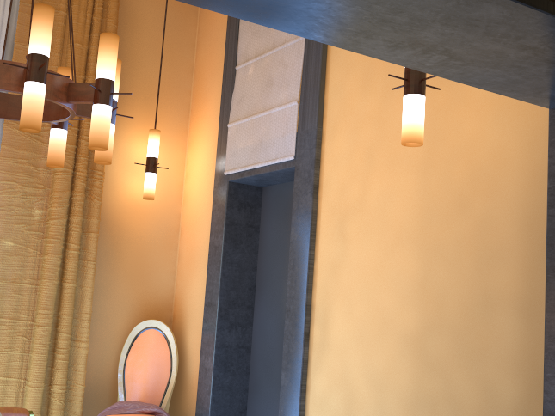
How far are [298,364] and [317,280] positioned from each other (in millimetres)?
491

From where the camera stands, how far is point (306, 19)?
2133 mm

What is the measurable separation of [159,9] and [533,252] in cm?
398

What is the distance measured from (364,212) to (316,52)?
1124mm

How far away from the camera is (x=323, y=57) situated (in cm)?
456

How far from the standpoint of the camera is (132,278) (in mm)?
5802

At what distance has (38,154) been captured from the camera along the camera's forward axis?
534cm

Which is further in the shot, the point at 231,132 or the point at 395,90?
the point at 231,132

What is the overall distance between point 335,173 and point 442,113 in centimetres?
87

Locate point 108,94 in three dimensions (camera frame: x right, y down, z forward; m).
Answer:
(-0.76, -0.51, 3.41)

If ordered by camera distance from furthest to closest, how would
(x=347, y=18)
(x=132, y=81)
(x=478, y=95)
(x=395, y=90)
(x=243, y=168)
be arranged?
1. (x=132, y=81)
2. (x=243, y=168)
3. (x=395, y=90)
4. (x=478, y=95)
5. (x=347, y=18)

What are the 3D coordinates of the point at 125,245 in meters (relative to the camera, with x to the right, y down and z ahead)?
(-1.16, 0.28, 5.78)

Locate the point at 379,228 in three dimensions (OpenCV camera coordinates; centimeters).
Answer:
(53, 10, 396)

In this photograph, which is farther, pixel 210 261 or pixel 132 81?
pixel 132 81

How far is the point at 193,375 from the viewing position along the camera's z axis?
218 inches

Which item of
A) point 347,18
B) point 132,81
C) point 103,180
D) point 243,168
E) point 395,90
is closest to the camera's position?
point 347,18

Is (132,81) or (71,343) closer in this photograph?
(71,343)

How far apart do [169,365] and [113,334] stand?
0.49 metres

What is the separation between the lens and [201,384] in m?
5.32

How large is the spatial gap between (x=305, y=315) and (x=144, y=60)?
8.82 feet

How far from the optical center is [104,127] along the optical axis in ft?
11.1

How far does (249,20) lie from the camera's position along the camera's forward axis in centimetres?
217

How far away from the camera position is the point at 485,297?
130 inches
